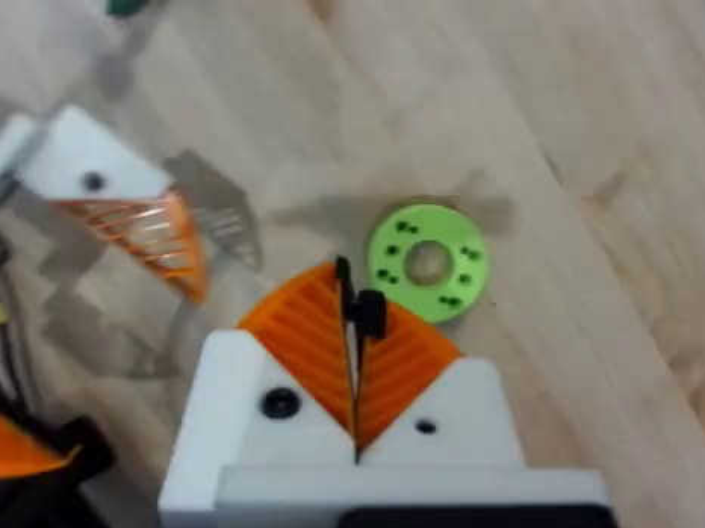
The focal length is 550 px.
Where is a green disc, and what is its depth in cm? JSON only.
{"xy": [427, 250], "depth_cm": 41.9}
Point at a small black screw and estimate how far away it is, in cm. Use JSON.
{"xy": [280, 401], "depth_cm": 14.1}
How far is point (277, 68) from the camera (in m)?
0.402
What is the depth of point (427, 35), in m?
0.403
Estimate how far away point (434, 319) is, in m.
0.409
